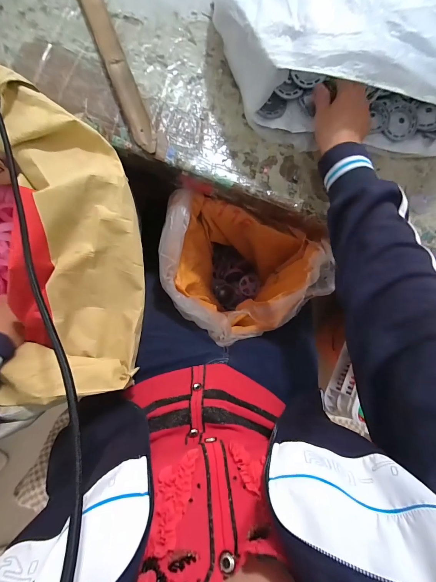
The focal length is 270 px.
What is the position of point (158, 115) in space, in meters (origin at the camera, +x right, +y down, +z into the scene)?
(-0.090, -0.267, 0.417)

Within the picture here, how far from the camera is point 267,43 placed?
0.319m

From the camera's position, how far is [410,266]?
296 mm

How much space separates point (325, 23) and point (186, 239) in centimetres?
34.7

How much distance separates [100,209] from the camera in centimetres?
32.3

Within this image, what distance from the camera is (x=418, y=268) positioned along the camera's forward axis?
0.293m

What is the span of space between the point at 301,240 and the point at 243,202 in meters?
0.146

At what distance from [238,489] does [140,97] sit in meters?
0.499

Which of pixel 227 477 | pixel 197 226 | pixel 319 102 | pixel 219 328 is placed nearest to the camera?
pixel 227 477

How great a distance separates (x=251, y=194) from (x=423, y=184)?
293 millimetres

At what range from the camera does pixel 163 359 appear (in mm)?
457

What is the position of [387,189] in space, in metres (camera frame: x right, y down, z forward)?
(0.201, -0.121, 0.325)

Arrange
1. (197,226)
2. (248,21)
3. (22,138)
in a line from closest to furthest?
(22,138), (248,21), (197,226)

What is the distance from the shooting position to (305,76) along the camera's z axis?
421 millimetres

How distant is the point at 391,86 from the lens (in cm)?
33.9

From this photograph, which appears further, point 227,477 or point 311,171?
point 311,171

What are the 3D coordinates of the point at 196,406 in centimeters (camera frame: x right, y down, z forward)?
(-2.6, 14.2, 33.8)

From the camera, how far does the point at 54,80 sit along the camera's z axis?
1.321 ft

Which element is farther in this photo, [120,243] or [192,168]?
[192,168]

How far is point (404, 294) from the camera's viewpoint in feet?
0.930

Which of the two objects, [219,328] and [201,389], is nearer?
[201,389]

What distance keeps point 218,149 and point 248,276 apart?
450 mm

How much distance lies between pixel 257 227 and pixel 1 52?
18.71 inches
